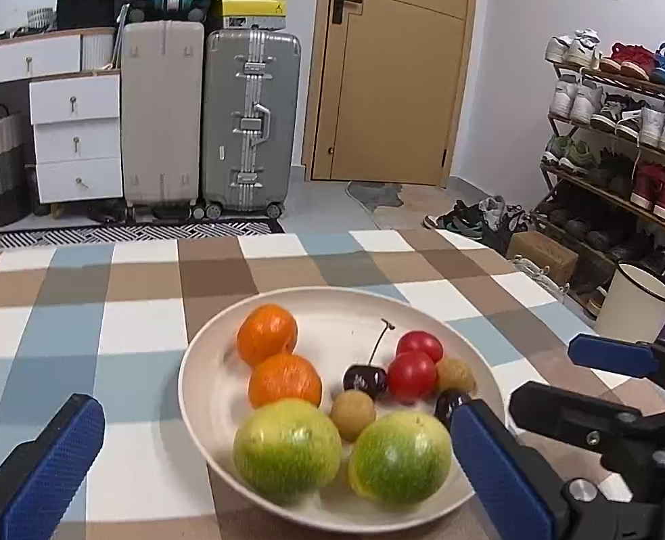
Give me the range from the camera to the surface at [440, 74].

213 cm

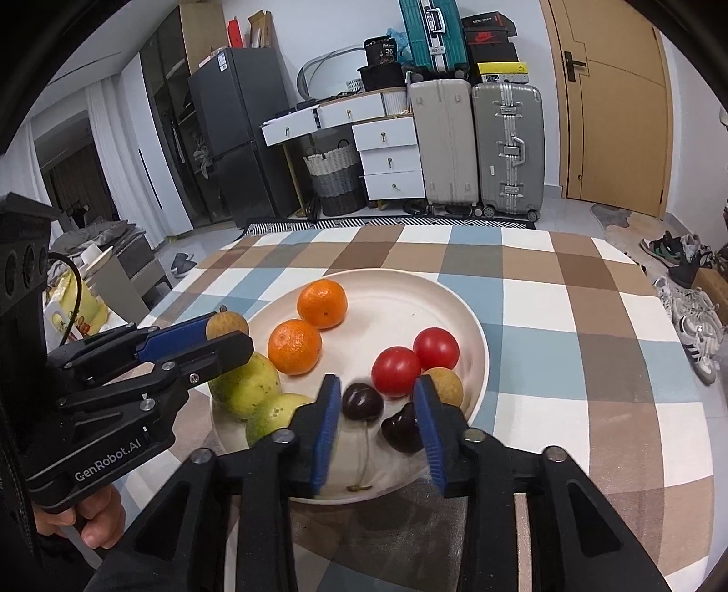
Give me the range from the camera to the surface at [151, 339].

12 cm

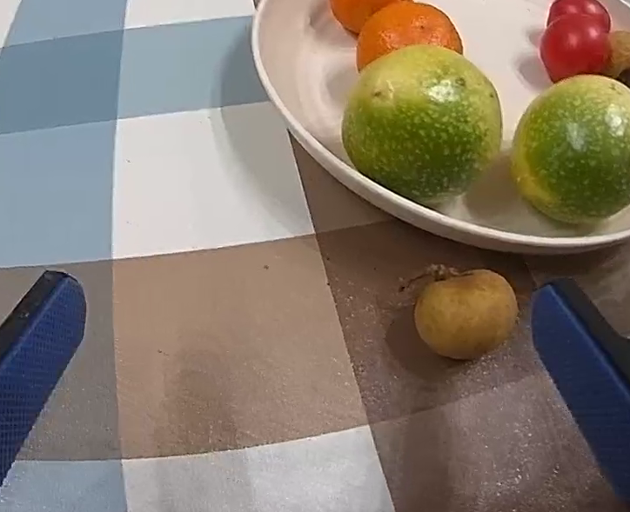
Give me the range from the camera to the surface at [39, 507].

12 cm

